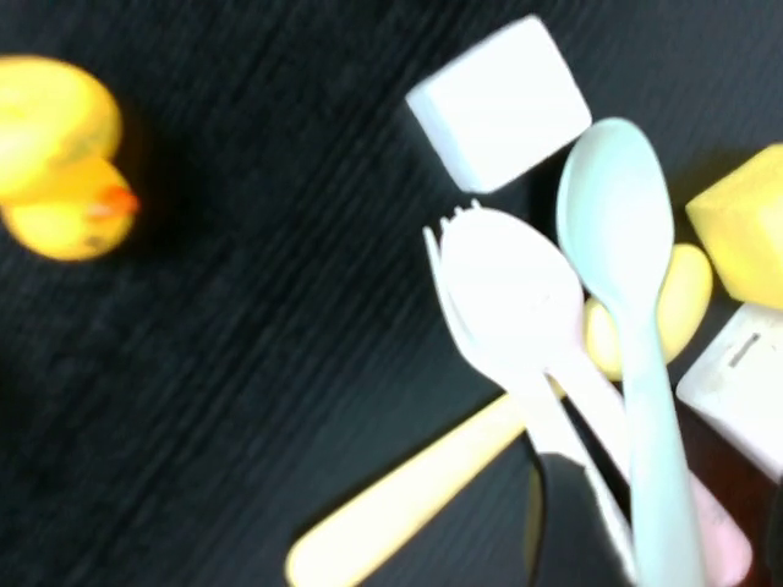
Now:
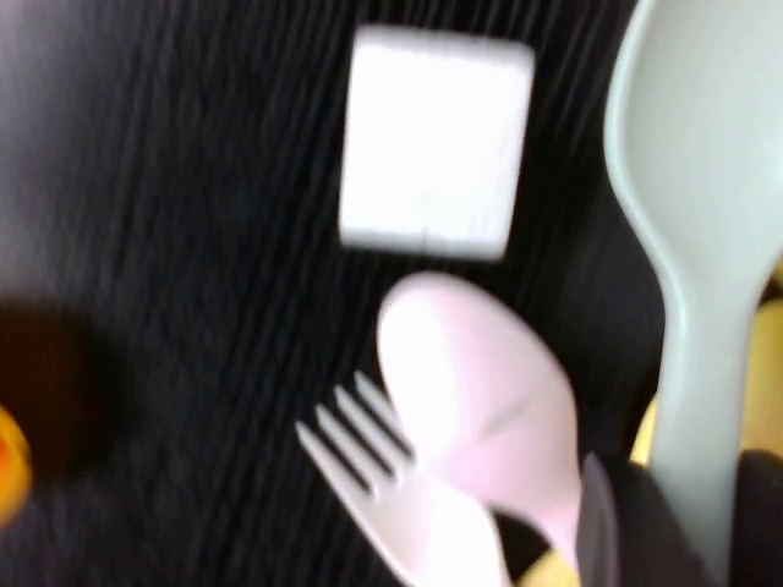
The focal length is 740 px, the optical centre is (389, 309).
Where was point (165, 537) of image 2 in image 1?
[212, 313]
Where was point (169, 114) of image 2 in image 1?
out of view
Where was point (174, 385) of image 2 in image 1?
[255, 198]
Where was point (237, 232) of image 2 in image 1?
[339, 96]
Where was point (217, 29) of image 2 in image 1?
out of view
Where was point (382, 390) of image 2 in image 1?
[406, 246]
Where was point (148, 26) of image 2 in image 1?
out of view
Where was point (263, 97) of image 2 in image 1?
out of view
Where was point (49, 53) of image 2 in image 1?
out of view
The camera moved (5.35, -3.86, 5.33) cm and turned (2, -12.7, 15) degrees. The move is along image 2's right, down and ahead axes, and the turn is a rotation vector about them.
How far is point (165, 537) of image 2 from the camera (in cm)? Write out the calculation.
In image 1: (212, 313)
Lens distortion: small
With the camera's turn undone = (212, 313) rotated by (-2, 12.7, -15) degrees = (388, 362)
Parallax in x = 388 - 165 = 223 px
Pixels from centre = 388 - 389 = -1 px
Depth = (focal length * move right - pixels from centre * move ahead) / parallax = (740 * 5.35 - (-1) * 5.33) / 223 = (3959 - (-5.33)) / 223 = 3964.33 / 223 = 17.8 cm
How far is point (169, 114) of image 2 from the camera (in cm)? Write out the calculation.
In image 1: out of view, so can't triangulate
Estimated depth: about 16.7 cm
